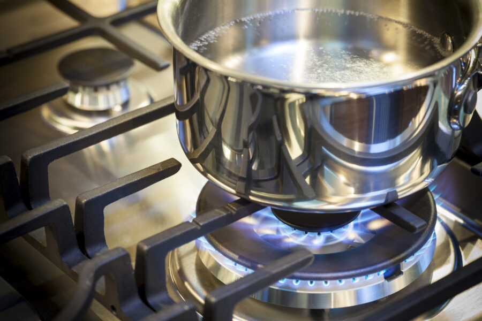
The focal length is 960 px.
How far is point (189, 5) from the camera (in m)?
0.532
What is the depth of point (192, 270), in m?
0.536
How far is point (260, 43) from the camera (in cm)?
58.0
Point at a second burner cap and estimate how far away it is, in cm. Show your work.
Position in the image: (96, 67)
Endpoints: (58, 69), (133, 65)
Apparent size = sqrt((133 - 58)**2 + (69 - 65)**2) = 75 px
Actual size ~ 5.2 cm
Distance from the camera = focal length * actual size / apparent size = 960 * 5.2 / 75 = 66.6 cm
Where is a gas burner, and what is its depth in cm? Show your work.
Position in the image: (336, 253)
Endpoints: (198, 250), (431, 258)
Apparent size = sqrt((431 - 198)**2 + (258 - 250)**2) = 233 px
Actual size ~ 12.7 cm
Distance from the camera = focal length * actual size / apparent size = 960 * 12.7 / 233 = 52.3 cm
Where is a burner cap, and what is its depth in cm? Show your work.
Position in the image: (323, 264)
Endpoints: (205, 238), (424, 243)
Apparent size = sqrt((424 - 205)**2 + (243 - 238)**2) = 219 px
Actual size ~ 12.0 cm
Distance from the camera = focal length * actual size / apparent size = 960 * 12.0 / 219 = 52.6 cm
